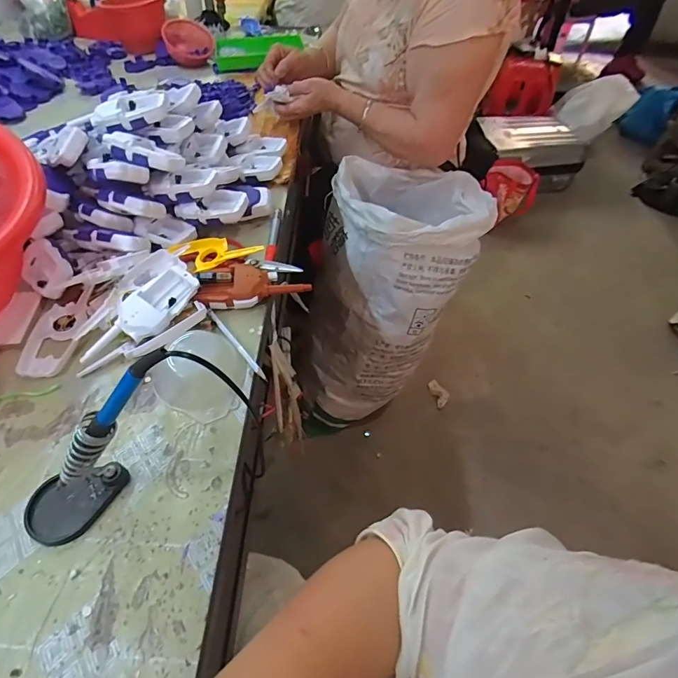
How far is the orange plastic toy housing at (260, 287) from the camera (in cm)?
57.1
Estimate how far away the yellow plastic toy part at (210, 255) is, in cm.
61.0
